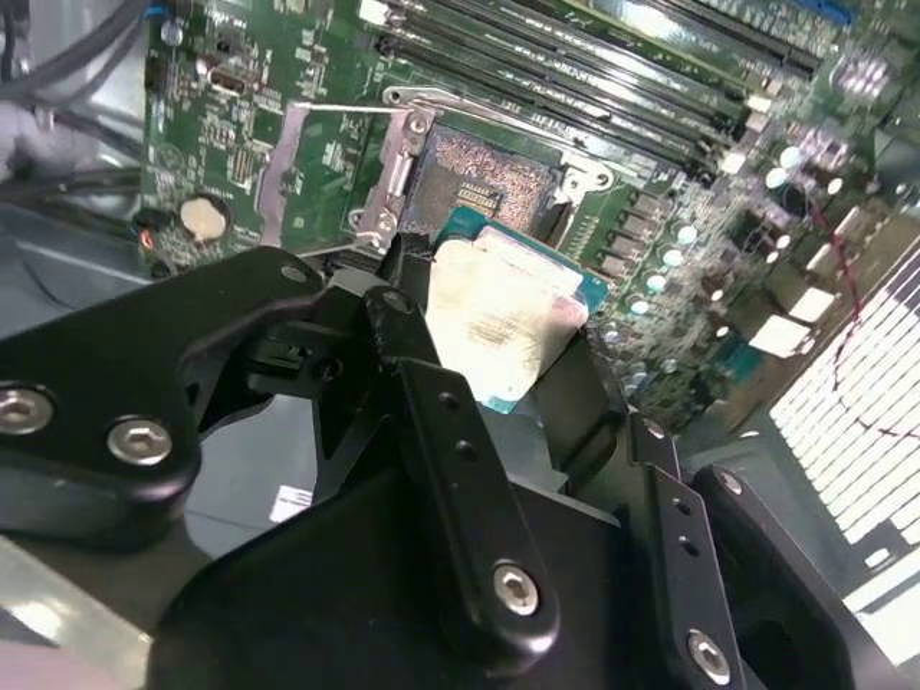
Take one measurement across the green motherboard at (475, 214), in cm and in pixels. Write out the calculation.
Real span ≈ 32.2 cm
Endpoints: (138, 214), (877, 214)
Span in the image = 877 - 138 = 739 px
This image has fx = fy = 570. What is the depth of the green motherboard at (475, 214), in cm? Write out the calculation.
Distance from the camera = focal length × real span / span in the image = 570 × 32.2 / 739 = 24.8 cm
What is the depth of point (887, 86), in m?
0.225
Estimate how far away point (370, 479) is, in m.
0.076
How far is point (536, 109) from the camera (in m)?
0.231
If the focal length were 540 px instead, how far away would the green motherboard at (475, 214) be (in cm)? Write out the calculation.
Distance from the camera = focal length × real span / span in the image = 540 × 32.2 / 739 = 23.5 cm
